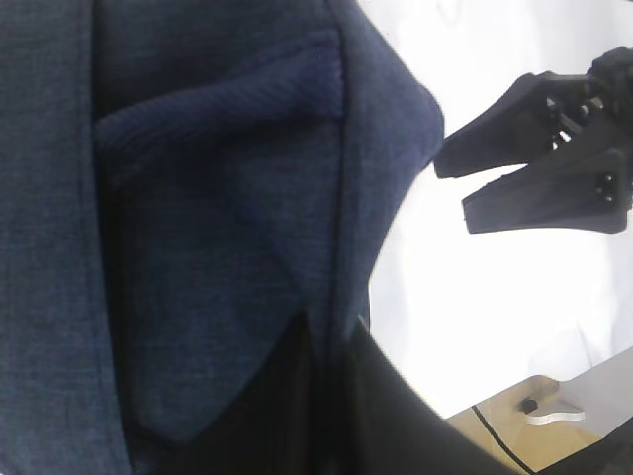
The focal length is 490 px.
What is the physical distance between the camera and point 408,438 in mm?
69

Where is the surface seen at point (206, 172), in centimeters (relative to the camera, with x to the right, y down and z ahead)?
(-2.7, -1.2, 11.8)

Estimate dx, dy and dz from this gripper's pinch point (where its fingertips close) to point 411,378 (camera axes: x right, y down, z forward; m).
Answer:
(0.079, 0.102, 0.296)

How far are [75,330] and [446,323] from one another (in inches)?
14.56

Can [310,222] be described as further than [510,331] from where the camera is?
No

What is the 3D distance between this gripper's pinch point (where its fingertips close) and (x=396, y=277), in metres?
0.291

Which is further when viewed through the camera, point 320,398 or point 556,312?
point 556,312

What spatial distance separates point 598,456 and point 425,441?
1.944 ft

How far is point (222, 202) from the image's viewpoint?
119 mm

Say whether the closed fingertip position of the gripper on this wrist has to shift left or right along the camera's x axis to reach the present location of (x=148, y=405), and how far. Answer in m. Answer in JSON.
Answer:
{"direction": "left", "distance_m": 0.043}

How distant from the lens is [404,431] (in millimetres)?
71

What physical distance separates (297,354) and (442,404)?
38.6cm

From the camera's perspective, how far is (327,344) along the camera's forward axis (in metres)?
0.099

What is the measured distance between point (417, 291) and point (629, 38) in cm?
40.0

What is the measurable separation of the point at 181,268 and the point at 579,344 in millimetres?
539

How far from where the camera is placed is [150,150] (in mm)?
116

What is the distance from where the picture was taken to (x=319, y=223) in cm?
10.5

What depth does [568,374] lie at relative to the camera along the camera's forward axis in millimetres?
527

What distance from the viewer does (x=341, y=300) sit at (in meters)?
0.102

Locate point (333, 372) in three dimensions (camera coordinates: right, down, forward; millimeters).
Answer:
(3, 28, 92)

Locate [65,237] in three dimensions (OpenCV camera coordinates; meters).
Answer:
(-0.059, 0.004, 0.115)

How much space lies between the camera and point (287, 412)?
0.076 m

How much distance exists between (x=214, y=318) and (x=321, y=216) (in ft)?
0.122

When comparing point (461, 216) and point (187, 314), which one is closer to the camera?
point (187, 314)

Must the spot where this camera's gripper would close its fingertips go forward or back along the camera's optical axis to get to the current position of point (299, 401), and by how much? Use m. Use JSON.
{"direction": "back", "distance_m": 0.041}
